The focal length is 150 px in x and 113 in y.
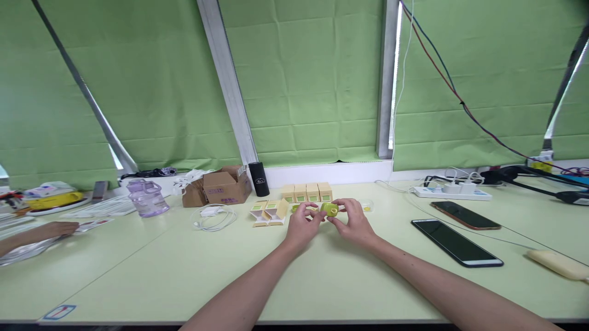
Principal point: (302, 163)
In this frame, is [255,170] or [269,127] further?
[269,127]

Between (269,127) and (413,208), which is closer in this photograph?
(413,208)

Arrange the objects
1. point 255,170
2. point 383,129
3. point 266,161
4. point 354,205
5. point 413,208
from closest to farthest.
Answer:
point 354,205
point 413,208
point 255,170
point 383,129
point 266,161

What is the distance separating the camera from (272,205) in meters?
0.564

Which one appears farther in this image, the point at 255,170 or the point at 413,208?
the point at 255,170

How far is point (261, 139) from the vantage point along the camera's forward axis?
84.4 centimetres

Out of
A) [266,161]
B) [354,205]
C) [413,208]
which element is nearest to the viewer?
[354,205]

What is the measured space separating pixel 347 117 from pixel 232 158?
2.447ft

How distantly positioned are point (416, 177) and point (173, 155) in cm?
145.3

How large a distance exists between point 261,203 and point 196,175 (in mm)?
405

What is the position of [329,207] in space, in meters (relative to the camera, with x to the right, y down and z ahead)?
(0.071, 0.154, 0.387)

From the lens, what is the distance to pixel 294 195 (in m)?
0.631

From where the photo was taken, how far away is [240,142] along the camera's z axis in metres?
0.814

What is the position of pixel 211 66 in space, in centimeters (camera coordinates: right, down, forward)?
(-44.8, -63.2, 71.9)

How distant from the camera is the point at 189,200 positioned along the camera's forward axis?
2.273 ft

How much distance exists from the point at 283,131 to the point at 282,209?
0.533 m

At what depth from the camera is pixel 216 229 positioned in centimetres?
49.1

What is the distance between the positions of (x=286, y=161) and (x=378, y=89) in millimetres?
684

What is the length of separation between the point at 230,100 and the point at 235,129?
0.618 ft

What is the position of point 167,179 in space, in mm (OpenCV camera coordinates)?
(-761, 115, 828)

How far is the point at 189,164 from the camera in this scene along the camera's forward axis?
950mm

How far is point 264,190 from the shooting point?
0.752 metres

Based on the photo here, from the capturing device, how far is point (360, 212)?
36.3 centimetres
